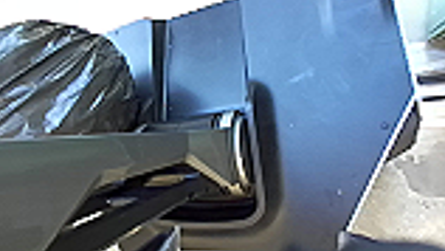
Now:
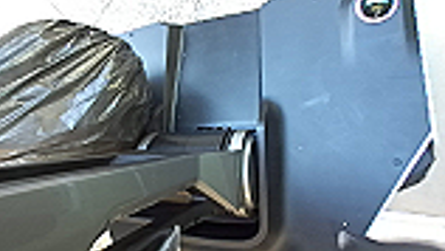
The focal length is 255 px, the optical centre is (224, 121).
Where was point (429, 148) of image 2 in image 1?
[414, 108]
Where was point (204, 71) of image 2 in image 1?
[190, 62]
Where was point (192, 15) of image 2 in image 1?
[176, 12]
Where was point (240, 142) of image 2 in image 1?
[229, 121]
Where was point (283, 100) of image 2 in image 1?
[269, 79]
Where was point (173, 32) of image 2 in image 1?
[156, 26]
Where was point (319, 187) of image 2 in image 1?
[312, 159]
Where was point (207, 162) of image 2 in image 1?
[196, 137]
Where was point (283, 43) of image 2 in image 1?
[264, 24]
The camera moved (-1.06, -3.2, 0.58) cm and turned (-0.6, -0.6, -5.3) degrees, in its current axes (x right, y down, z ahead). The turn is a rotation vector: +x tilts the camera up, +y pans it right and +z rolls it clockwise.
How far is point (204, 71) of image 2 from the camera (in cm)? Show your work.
Match in image 1: (190, 62)
Lens distortion: small
Corrected for the turn = (190, 62) rotated by (0.6, 0.6, 5.3) degrees = (198, 56)
Shift in y = 56 − 71 = -15 px
Pixels from centre = 56 − 121 = -65 px
Depth = (focal length × move down − pixels from centre × move ahead) / shift = (255 × (-3.2) − (-65) × 0.58) / (-15) = (-816 − (-37.7)) / (-15) = -778.3 / (-15) = 51.9 cm
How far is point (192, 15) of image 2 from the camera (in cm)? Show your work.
Match in image 1: (176, 12)
Lens distortion: small
Corrected for the turn = (176, 12) rotated by (0.6, 0.6, 5.3) degrees = (189, 5)
Shift in y = 5 − 15 = -10 px
Pixels from centre = 5 − 121 = -116 px
Depth = (focal length × move down − pixels from centre × move ahead) / shift = (255 × (-3.2) − (-116) × 0.58) / (-10) = (-816 − (-67.28)) / (-10) = -748.72 / (-10) = 74.9 cm
